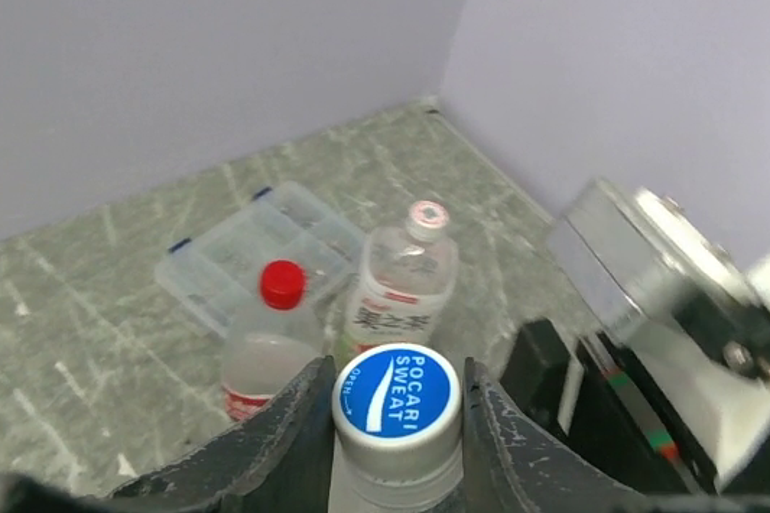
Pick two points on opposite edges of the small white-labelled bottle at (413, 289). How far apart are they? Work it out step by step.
True size ≈ 7.6 cm
Endpoints: (360, 271), (446, 301)
Size in pixels = √((446 - 360)² + (301 - 271)²) = 91 px
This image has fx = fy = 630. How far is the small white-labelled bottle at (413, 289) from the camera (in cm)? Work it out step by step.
Distance from the camera = focal length × true size / size in pixels = 630 × 7.6 / 91 = 52.6 cm
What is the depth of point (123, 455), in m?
0.541
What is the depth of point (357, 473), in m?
0.139
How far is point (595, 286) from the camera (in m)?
0.151
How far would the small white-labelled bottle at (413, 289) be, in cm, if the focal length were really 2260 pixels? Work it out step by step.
Distance from the camera = focal length × true size / size in pixels = 2260 × 7.6 / 91 = 188.7 cm
